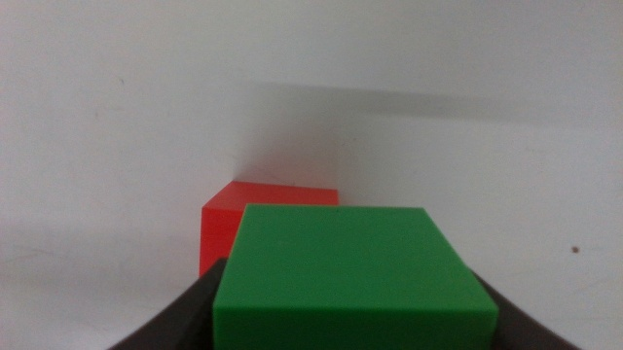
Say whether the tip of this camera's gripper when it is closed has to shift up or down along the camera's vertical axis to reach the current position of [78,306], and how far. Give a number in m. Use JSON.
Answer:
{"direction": "down", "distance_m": 0.030}

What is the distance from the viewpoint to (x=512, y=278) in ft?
0.667

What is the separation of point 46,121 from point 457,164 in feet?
0.612

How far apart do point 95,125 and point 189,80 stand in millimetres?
48

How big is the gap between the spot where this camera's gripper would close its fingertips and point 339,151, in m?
0.091

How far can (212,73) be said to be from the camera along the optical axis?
7.69 inches

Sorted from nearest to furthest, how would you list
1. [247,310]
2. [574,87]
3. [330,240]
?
[247,310] < [330,240] < [574,87]

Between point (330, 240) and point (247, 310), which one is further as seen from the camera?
point (330, 240)

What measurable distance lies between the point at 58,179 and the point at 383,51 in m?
0.158

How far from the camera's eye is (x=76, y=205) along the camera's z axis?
206mm

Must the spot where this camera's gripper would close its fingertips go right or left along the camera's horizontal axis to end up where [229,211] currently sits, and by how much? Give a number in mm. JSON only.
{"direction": "left", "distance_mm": 33}

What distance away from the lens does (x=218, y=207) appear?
155 mm

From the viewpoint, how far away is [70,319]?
8.41 inches

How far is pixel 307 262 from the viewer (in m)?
0.088

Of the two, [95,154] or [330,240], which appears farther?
[95,154]

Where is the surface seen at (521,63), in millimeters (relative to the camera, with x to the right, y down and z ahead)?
(93, -49, 191)

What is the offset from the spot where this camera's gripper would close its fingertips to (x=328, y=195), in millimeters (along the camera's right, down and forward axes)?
(3, -24, 75)

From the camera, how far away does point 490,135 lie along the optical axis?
0.195m

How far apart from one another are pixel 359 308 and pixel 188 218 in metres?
0.145

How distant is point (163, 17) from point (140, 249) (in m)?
0.106

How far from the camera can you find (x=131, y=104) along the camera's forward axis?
0.198m

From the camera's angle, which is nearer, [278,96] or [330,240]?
[330,240]

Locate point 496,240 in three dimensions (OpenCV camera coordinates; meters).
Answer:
(0.087, 0.029, 0.201)

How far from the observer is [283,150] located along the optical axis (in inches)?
7.84

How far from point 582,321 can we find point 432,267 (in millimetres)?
157

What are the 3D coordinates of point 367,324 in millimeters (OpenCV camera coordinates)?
(11, 25, 75)

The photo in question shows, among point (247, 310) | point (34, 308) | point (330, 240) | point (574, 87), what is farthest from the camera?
point (34, 308)
